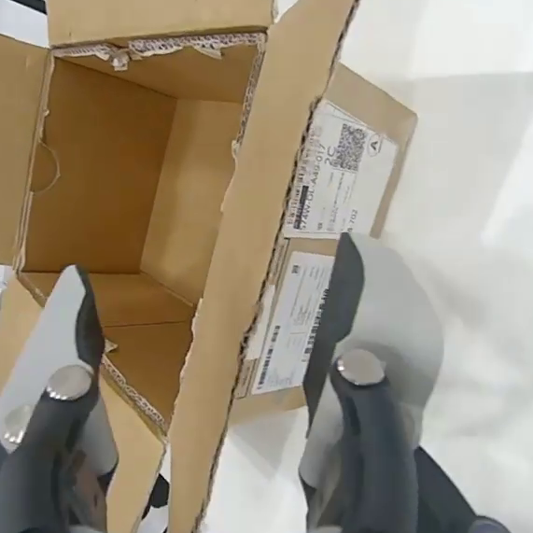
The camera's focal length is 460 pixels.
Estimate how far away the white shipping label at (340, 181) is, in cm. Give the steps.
Real span: about 7.8 cm
Edge pixels: (323, 237), (359, 121)
Span in the image = sqrt((359 - 323)^2 + (237 - 121)^2) = 121 px
Depth = focal length * real span / span in the image = 460 * 7.8 / 121 = 29.7 cm
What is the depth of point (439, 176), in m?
0.310
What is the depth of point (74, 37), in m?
0.375
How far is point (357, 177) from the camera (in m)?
0.303
